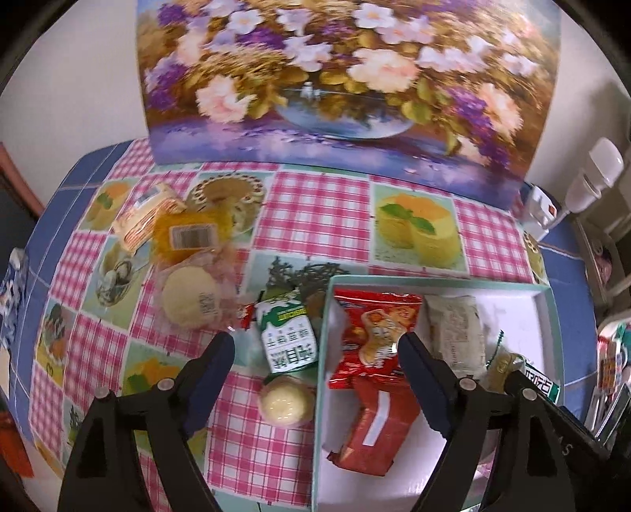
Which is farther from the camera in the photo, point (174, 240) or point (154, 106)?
point (154, 106)

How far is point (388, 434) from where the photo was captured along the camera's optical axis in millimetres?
138

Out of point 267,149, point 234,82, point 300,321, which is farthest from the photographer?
point 267,149

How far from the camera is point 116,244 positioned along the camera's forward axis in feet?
0.836

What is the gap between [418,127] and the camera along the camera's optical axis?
0.237m

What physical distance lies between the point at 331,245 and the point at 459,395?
0.202 meters

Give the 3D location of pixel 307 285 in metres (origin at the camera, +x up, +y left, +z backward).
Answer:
(-0.015, 0.007, -0.232)

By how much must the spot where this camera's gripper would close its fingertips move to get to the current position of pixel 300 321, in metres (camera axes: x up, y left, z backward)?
(-0.006, 0.011, -0.061)

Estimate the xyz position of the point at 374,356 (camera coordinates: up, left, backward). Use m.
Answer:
(-0.060, -0.042, -0.158)

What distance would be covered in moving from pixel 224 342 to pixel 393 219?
0.234 m

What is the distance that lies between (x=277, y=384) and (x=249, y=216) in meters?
0.185

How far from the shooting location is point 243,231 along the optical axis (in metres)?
0.259

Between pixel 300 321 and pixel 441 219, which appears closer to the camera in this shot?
pixel 300 321

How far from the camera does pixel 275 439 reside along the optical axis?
0.168 meters

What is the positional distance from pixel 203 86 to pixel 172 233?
20.8 centimetres

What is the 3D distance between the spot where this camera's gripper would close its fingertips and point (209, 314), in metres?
0.100

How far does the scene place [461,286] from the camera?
8.29 inches

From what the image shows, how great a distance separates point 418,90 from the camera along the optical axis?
20.2 cm

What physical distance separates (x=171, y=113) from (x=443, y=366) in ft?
1.356

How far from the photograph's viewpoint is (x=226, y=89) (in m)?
0.231

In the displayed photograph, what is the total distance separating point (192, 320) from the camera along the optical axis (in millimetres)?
185

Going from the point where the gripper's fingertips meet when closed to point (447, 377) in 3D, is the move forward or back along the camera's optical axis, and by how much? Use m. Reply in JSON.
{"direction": "back", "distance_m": 0.056}

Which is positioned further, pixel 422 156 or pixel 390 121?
pixel 422 156

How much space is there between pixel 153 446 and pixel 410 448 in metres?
0.207

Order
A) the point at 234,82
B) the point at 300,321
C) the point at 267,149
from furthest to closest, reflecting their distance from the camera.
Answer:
the point at 267,149
the point at 234,82
the point at 300,321

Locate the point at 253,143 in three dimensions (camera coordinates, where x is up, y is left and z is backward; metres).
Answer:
(0.172, 0.082, -0.288)

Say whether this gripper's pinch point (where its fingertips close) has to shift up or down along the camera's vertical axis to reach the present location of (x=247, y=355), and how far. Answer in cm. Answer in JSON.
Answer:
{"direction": "down", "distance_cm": 4.1}
